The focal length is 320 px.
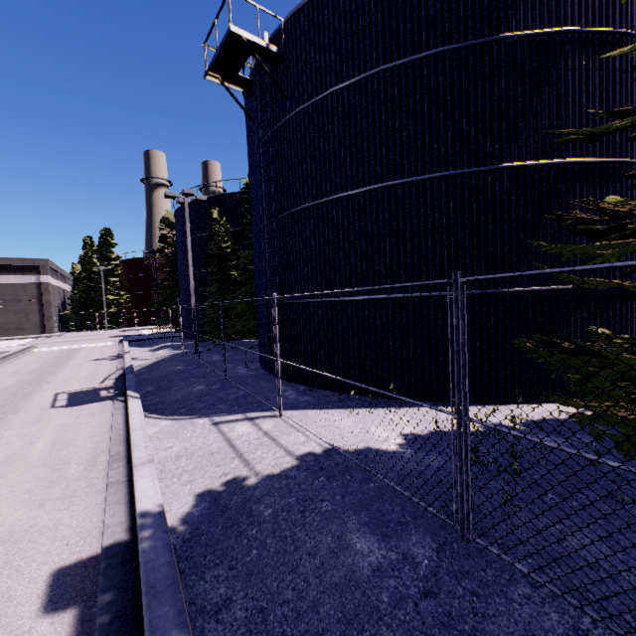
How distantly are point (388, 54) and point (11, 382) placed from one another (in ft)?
65.8

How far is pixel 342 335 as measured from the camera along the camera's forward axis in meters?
9.85

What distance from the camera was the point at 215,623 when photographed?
10.7 feet

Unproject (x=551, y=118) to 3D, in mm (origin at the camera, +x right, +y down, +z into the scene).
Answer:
(5737, -4905, 7828)

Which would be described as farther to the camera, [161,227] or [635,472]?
[161,227]

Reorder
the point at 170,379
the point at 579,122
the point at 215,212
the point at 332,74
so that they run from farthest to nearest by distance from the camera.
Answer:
the point at 215,212, the point at 170,379, the point at 332,74, the point at 579,122

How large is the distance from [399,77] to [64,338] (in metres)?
47.5

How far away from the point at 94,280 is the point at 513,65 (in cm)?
6376

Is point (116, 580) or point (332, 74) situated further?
point (332, 74)

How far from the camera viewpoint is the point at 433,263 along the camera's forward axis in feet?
27.9

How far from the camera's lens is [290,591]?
344cm

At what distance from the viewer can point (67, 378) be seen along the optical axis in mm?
15094

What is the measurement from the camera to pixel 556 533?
3812 mm

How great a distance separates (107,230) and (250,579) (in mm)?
62615

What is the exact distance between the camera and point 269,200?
12.1m

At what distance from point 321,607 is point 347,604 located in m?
0.27

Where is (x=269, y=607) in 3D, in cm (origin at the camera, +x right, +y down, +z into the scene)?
(-51, 305, 334)

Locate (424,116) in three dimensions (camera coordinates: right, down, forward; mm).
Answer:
(2806, -5285, 8352)

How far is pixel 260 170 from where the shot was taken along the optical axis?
11742 mm

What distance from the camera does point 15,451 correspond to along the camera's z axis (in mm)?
7148

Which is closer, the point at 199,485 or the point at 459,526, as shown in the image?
the point at 459,526

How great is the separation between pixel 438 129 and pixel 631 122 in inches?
179

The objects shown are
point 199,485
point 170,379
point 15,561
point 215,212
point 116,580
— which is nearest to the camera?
point 116,580
